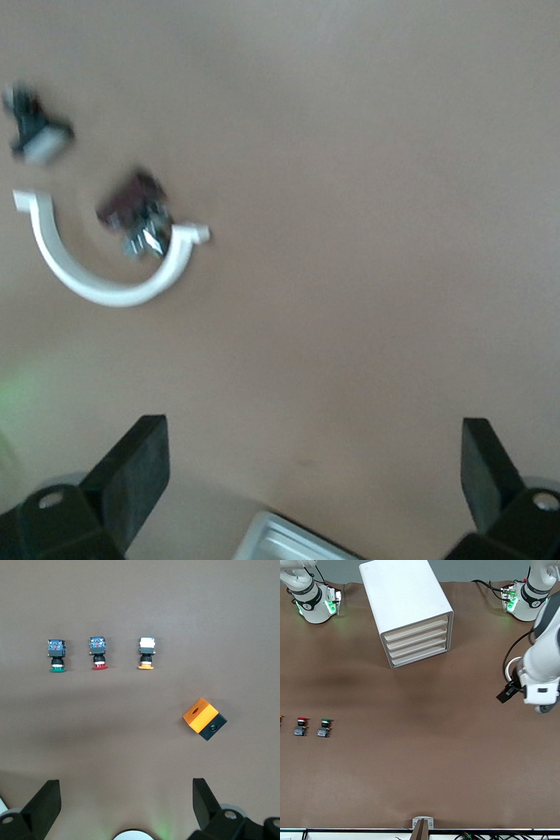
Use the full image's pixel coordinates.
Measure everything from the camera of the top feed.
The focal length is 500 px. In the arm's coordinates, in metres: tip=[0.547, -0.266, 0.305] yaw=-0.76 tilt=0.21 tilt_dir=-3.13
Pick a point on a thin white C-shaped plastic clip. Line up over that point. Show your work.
Thin white C-shaped plastic clip: pixel (98, 280)
Spot straight below the gripper: (385, 246)
Gap right in the image ≈ -0.300 m
Gap up in the image ≈ -0.040 m
Image right, in the arm's axes = (cos(yaw), sin(yaw)) = (cos(-0.76), sin(-0.76)) = (0.725, -0.689)
Image up, in the arm's axes = (-sin(yaw), cos(yaw)) = (0.689, 0.725)
Move = gap right × image right + gap up × image up = -0.300 × (0.725, -0.689) + (-0.040) × (0.689, 0.725) = (-0.245, 0.178) m
Goal = tip + move = (0.547, -0.266) + (-0.245, 0.178) = (0.302, -0.088) m
Length of the move = √((-0.245)² + 0.178²) = 0.303 m
Lined up already (within 0.02 m)? 0.303 ≥ 0.02, so no
